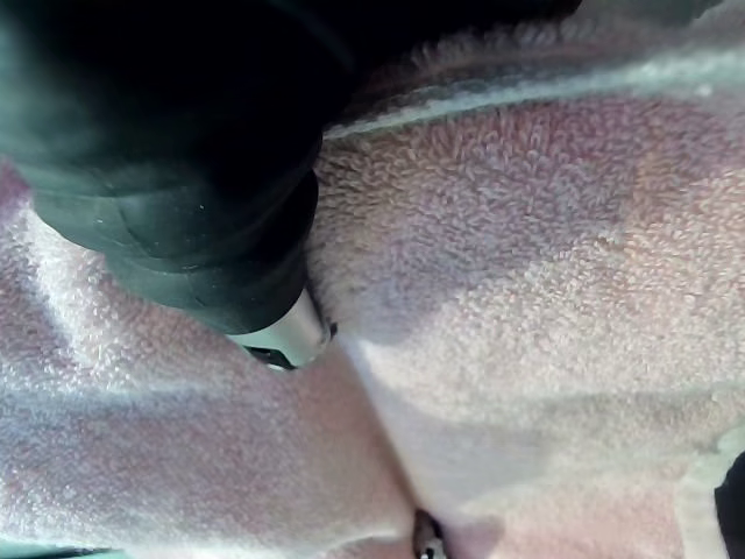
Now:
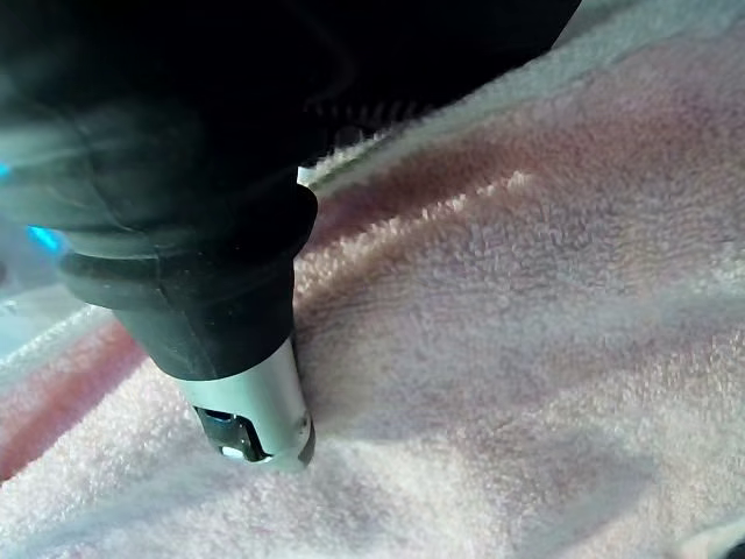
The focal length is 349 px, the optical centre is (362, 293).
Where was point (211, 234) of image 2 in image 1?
on the gripper
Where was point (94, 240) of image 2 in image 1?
moved
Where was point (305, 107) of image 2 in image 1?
on the gripper
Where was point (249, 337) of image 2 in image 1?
on the gripper
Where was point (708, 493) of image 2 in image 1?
out of view
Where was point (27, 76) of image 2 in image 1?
on the gripper
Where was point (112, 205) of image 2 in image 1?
on the gripper
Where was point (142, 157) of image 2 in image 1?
on the gripper
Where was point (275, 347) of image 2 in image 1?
on the gripper
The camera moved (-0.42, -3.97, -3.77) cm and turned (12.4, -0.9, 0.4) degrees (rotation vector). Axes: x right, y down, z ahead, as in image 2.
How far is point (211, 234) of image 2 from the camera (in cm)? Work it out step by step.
In image 1: it moves with the camera, so can't triangulate
Depth ≈ 5.6 cm
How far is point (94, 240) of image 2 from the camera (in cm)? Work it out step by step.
In image 1: it moved, so can't triangulate
Depth ≈ 5.4 cm
